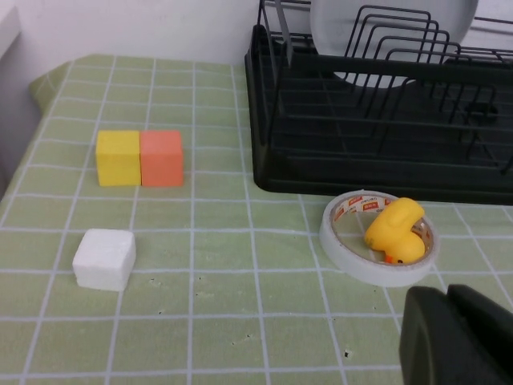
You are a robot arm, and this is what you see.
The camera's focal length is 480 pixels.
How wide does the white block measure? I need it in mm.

44 millimetres.

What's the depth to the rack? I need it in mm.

465 millimetres.

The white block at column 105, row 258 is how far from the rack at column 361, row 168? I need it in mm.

251 millimetres.

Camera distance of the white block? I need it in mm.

342 millimetres.

